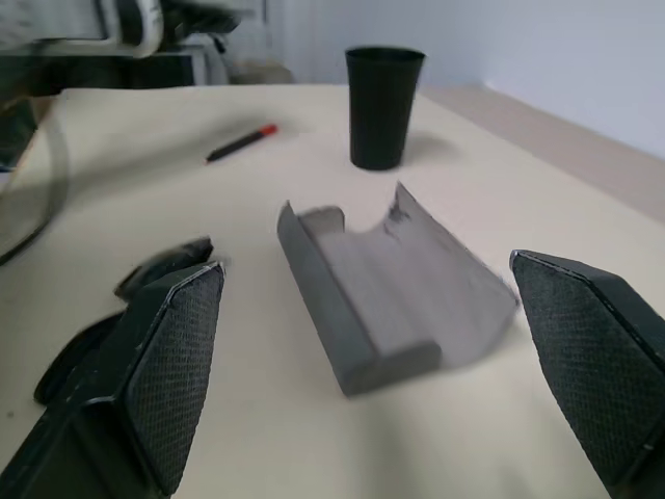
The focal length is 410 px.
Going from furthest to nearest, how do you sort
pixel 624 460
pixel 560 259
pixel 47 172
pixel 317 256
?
pixel 47 172 > pixel 317 256 > pixel 560 259 > pixel 624 460

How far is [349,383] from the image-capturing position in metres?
0.228

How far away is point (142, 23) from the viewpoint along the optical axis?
33.1cm

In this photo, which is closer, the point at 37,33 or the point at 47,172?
the point at 37,33

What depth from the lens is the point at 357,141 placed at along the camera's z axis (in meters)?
0.468

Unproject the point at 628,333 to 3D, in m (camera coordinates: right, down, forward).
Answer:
(0.046, 0.013, 0.063)

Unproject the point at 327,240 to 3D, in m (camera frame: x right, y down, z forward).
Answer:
(-0.001, -0.009, 0.349)

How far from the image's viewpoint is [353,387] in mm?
229

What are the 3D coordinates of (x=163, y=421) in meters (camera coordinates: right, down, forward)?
(-0.027, 0.027, 0.066)

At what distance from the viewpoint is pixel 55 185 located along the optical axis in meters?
0.410

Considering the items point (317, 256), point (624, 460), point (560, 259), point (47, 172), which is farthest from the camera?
point (47, 172)

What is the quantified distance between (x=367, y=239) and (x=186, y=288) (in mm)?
289

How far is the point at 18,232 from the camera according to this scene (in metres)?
0.343

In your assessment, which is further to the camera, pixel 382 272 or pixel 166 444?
pixel 382 272

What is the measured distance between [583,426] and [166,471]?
0.240 ft

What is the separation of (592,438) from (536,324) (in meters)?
0.026

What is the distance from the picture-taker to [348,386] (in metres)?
0.228

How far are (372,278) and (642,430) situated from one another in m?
0.256

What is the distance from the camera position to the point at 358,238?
1.183ft

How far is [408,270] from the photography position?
32.6cm

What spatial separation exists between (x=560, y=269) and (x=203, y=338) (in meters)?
0.074

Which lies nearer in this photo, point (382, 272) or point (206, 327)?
point (206, 327)
